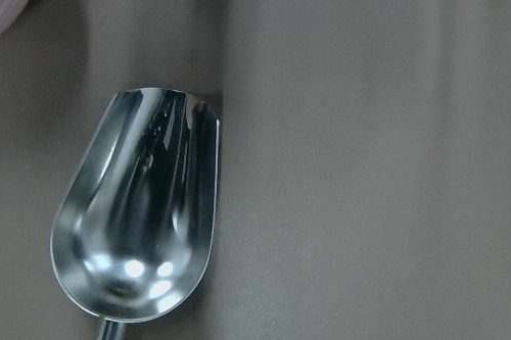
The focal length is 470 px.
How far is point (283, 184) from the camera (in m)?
0.326
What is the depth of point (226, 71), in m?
0.320
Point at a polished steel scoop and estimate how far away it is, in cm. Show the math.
Pixel: (134, 214)
Edges: (56, 215), (201, 279)
Span in pixels = sqrt((201 - 56)^2 + (279 - 215)^2) = 158 px
True span: about 9.9 cm
Depth = focal length * true span / span in pixels = 470 * 9.9 / 158 = 29.4 cm
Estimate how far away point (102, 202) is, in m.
0.298
